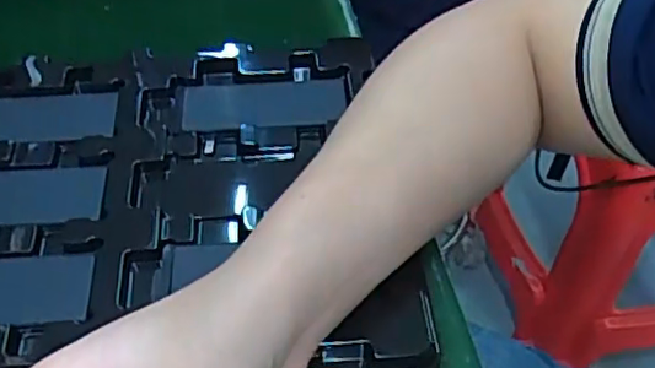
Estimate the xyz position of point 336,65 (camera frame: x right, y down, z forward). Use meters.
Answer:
(0.004, -0.068, 0.421)

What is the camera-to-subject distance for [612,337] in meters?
1.056

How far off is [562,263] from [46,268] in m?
0.799

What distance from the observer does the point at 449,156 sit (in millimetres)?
308

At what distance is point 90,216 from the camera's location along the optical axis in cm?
34.2

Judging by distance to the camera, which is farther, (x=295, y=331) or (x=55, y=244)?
(x=55, y=244)

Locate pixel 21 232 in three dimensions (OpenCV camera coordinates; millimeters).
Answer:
(-147, 23, 337)

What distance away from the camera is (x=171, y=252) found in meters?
0.331

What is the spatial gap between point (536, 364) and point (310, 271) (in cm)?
36.1

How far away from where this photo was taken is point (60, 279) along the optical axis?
0.317m

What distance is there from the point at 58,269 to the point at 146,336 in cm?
12.7

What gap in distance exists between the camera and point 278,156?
381mm

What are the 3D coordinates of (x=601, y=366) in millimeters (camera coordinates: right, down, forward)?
(416, 279, 1094)

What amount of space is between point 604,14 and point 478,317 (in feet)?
2.882

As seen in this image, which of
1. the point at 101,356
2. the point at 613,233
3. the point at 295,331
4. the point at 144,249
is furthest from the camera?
the point at 613,233

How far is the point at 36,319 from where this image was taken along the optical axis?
0.304 meters

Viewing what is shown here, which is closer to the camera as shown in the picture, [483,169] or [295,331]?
[295,331]

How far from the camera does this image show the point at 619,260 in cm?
96.0

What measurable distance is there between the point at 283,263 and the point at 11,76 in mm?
257

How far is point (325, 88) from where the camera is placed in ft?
1.351

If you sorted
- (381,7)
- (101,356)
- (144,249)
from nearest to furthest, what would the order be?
(101,356) → (144,249) → (381,7)

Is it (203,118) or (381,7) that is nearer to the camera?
(203,118)

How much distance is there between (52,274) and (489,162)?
20.5 cm
